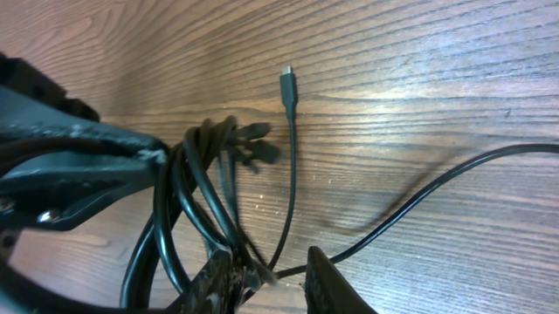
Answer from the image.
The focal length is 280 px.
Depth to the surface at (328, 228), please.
Approx. 223 mm
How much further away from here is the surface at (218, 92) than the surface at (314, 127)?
Approx. 40 mm
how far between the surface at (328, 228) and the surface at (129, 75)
Approx. 272 mm
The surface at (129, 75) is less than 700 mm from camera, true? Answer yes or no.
Yes
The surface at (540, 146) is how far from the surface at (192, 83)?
Approx. 265 mm
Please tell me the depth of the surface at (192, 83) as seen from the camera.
Approx. 274 mm
